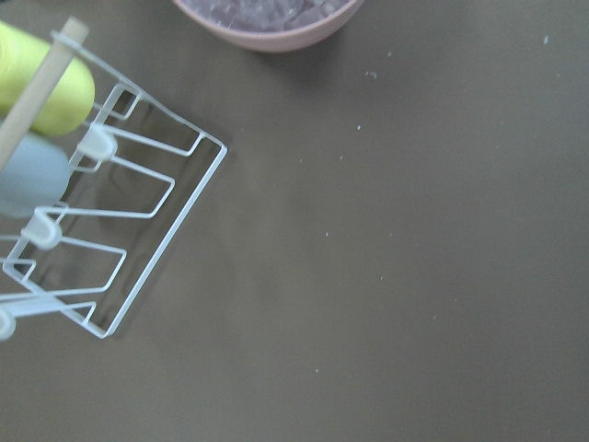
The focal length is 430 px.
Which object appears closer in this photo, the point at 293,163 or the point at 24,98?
the point at 24,98

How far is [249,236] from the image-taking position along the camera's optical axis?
0.417m

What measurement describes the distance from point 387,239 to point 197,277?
0.187 metres

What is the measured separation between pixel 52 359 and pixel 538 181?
19.68 inches

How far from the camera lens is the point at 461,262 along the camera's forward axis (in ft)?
1.298

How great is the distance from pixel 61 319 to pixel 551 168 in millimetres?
495

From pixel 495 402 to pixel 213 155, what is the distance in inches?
13.77

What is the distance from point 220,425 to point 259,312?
0.113 meters

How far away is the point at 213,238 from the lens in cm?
42.0

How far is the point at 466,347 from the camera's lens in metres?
0.390

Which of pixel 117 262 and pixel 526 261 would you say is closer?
pixel 526 261

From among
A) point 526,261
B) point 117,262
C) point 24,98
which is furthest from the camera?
point 117,262

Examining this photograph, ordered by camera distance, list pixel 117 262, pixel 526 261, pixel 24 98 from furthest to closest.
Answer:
pixel 117 262 → pixel 526 261 → pixel 24 98

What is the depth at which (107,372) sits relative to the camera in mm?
421

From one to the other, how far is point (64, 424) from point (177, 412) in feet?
0.381

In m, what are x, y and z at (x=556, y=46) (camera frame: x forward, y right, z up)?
(0.402, 0.247, 0.167)

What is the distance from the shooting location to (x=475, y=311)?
0.392m

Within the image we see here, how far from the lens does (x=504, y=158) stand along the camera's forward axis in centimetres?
39.9

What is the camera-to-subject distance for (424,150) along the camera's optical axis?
16.00 inches

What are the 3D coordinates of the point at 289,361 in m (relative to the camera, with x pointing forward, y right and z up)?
(0.405, -0.005, -0.130)

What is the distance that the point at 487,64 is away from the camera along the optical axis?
1.334 ft

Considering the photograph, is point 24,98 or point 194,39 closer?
point 24,98

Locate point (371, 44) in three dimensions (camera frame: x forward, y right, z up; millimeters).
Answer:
(419, 75, 175)
